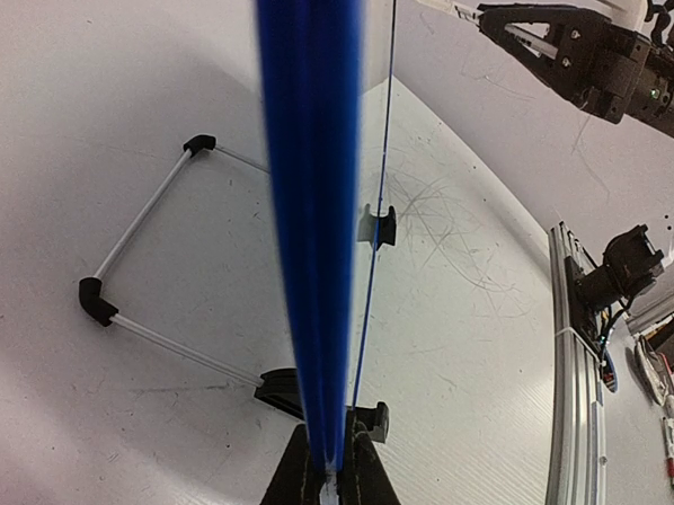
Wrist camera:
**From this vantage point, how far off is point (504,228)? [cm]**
52.6

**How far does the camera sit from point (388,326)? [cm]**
27.5

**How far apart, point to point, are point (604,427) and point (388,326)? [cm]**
37.8

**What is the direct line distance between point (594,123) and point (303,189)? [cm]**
72.0

